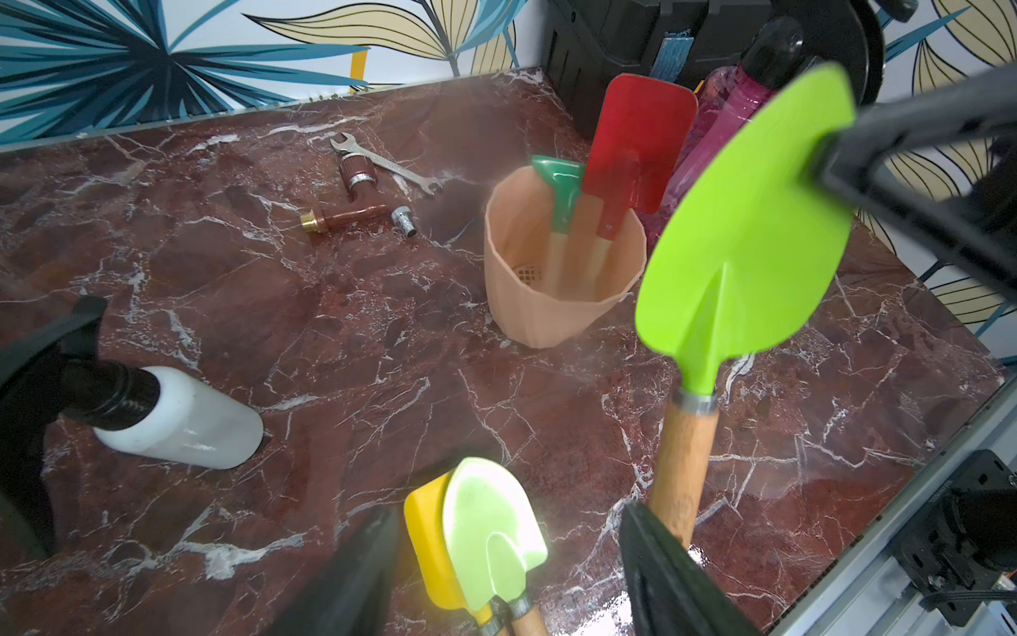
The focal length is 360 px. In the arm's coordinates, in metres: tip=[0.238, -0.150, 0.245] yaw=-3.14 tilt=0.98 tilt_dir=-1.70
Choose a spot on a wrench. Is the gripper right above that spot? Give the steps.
Wrench: at (385, 162)
Spot straight below the gripper: (455, 520)
Error right in the picture ≈ -0.111 m
Error up in the picture ≈ 0.370 m
Picture right, in the arm's axes = (cos(yaw), sin(yaw)) = (cos(-3.14), sin(-3.14)) = (-1.000, -0.002)
Picture up, in the arm's axes = (-sin(yaw), cos(yaw)) = (0.002, -1.000)
Move = error right · picture right + error up · picture up = -0.111 · (-1.000, -0.002) + 0.370 · (0.002, -1.000) = (0.112, -0.370) m
Target = tip + move = (0.238, -0.150) + (0.112, -0.370) = (0.350, -0.520) m
Distance to move = √(0.112² + (-0.370)²) = 0.387 m
Lined up (within 0.02 m)? 0.387 ≥ 0.02, so no
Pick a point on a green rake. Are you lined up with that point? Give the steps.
Green rake: at (560, 181)
Spot straight below the gripper: (455, 520)
Error right in the picture ≈ 0.070 m
Error up in the picture ≈ 0.251 m
Picture right, in the arm's axes = (cos(yaw), sin(yaw)) = (cos(-3.14), sin(-3.14)) = (-1.000, -0.002)
Picture up, in the arm's axes = (-sin(yaw), cos(yaw)) = (0.002, -1.000)
Move = error right · picture right + error up · picture up = 0.070 · (-1.000, -0.002) + 0.251 · (0.002, -1.000) = (-0.069, -0.251) m
Target = tip + move = (0.238, -0.150) + (-0.069, -0.251) = (0.169, -0.401) m
Distance to move = √((-0.069)² + (-0.251)²) = 0.260 m
Lined up (within 0.02 m)? 0.260 ≥ 0.02, so no
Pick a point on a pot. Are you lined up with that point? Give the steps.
Pot: at (539, 314)
Spot straight below the gripper: (455, 520)
Error right in the picture ≈ 0.053 m
Error up in the picture ≈ 0.137 m
Picture right, in the arm's axes = (cos(yaw), sin(yaw)) = (cos(-3.14), sin(-3.14)) = (-1.000, -0.002)
Picture up, in the arm's axes = (-sin(yaw), cos(yaw)) = (0.002, -1.000)
Move = error right · picture right + error up · picture up = 0.053 · (-1.000, -0.002) + 0.137 · (0.002, -1.000) = (-0.053, -0.137) m
Target = tip + move = (0.238, -0.150) + (-0.053, -0.137) = (0.185, -0.287) m
Distance to move = √((-0.053)² + (-0.137)²) = 0.147 m
Lined up (within 0.02 m)? 0.147 ≥ 0.02, so no
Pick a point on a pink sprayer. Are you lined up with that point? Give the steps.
Pink sprayer: at (714, 126)
Spot straight below the gripper: (455, 520)
Error right in the picture ≈ 0.226 m
Error up in the picture ≈ 0.324 m
Picture right, in the arm's axes = (cos(yaw), sin(yaw)) = (cos(-3.14), sin(-3.14)) = (-1.000, -0.002)
Picture up, in the arm's axes = (-sin(yaw), cos(yaw)) = (0.002, -1.000)
Move = error right · picture right + error up · picture up = 0.226 · (-1.000, -0.002) + 0.324 · (0.002, -1.000) = (-0.225, -0.324) m
Target = tip + move = (0.238, -0.150) + (-0.225, -0.324) = (0.013, -0.474) m
Distance to move = √((-0.225)² + (-0.324)²) = 0.394 m
Lined up (within 0.02 m)? 0.394 ≥ 0.02, so no
